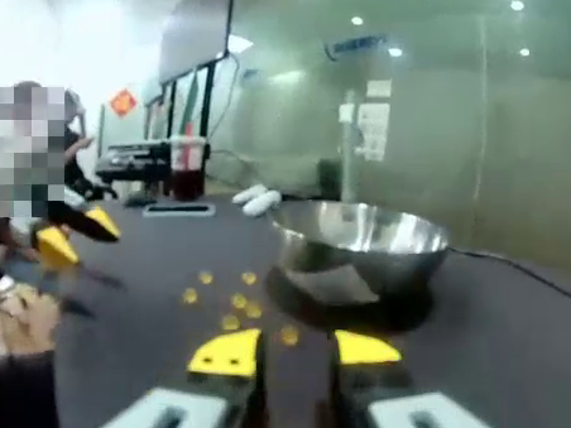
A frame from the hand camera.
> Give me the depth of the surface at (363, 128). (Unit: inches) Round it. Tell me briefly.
Maybe 28 inches.
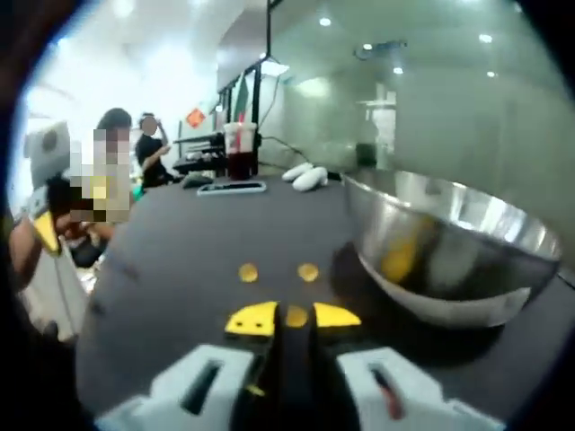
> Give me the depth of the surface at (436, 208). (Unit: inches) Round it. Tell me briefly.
Maybe 6 inches.
